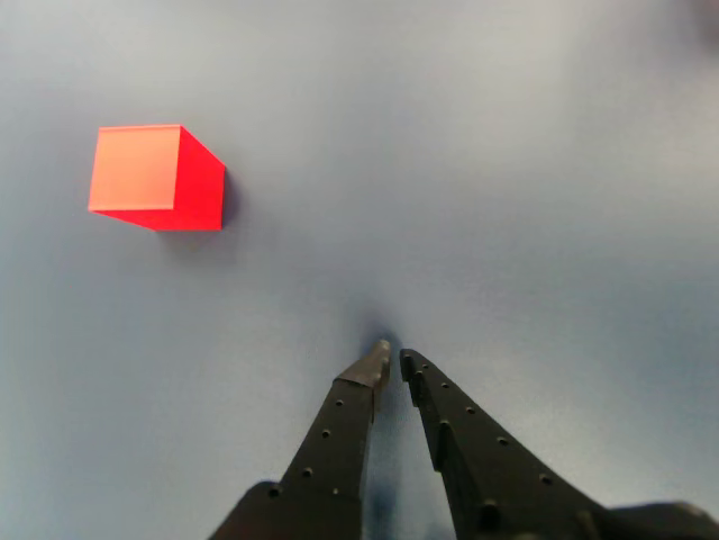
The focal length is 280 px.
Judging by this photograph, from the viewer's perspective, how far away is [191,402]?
0.477 ft

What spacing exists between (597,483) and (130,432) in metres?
0.24

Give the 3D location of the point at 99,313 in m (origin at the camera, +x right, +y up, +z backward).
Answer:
(-0.140, -0.024, -0.152)

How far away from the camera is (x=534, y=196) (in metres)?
0.15

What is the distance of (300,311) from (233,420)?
65mm

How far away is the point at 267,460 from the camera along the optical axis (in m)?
0.14

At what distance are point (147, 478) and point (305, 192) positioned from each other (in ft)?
0.56

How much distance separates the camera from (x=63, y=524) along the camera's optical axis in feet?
0.46

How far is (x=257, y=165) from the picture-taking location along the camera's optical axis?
159 mm

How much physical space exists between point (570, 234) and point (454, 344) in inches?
3.40

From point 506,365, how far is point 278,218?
5.66 inches

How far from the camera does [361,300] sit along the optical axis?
0.486ft

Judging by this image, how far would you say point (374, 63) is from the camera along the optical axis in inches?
6.44

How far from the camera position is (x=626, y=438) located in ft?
0.45

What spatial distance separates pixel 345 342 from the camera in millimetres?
146

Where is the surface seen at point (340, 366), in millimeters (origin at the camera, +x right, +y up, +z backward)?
(-5, -50, -144)

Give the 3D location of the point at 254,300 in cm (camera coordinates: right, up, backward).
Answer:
(-5.3, -1.7, -15.0)

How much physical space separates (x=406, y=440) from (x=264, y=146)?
17.5 cm
